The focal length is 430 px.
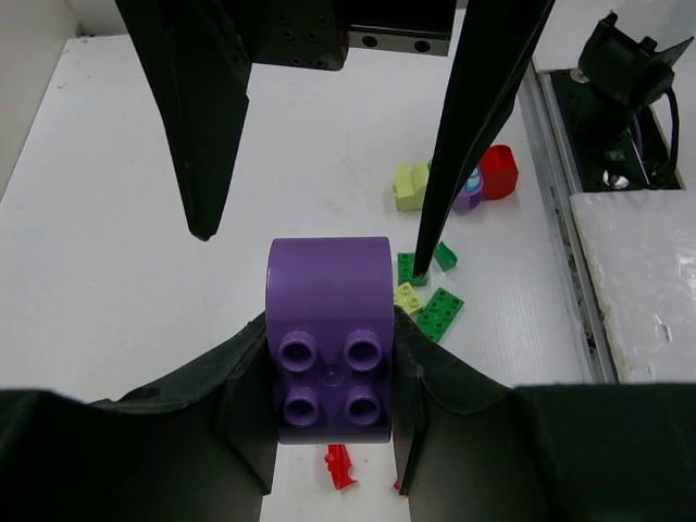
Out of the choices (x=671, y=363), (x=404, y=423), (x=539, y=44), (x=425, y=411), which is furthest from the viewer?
(x=539, y=44)

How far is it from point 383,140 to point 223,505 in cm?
52.5

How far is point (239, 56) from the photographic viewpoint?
0.154m

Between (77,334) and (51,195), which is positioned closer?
(77,334)

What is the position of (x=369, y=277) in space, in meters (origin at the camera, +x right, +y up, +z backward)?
(0.004, -0.003, -0.106)

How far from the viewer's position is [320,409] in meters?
0.112

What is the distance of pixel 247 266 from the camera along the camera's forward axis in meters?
0.492

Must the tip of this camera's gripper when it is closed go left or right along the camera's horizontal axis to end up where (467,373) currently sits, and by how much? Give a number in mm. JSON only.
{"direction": "right", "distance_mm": 29}

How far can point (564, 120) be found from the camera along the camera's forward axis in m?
0.543

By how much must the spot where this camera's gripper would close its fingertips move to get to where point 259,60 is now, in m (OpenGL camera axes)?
(-0.032, 0.101, -0.024)

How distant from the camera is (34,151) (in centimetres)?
58.9

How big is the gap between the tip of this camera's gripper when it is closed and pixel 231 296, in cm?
35.2

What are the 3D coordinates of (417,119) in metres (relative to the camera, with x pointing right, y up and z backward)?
(0.088, 0.197, -0.567)

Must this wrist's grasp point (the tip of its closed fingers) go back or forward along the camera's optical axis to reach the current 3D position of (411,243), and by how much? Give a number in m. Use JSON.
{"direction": "forward", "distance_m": 0.340}

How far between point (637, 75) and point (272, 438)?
1.586 ft

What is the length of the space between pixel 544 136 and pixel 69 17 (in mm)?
770

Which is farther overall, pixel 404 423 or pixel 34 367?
pixel 34 367

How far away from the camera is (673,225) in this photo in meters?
0.473

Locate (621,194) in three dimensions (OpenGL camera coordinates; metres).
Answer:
(0.316, 0.085, -0.493)

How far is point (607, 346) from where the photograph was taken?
425 millimetres

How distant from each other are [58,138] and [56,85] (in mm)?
113

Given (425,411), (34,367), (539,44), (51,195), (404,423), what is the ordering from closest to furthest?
1. (425,411)
2. (404,423)
3. (34,367)
4. (51,195)
5. (539,44)

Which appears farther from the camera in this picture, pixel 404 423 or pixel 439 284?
pixel 439 284

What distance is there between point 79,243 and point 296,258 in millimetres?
522

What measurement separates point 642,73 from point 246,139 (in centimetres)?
45.4

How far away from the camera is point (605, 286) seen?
1.473 feet

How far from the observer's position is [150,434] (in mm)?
50
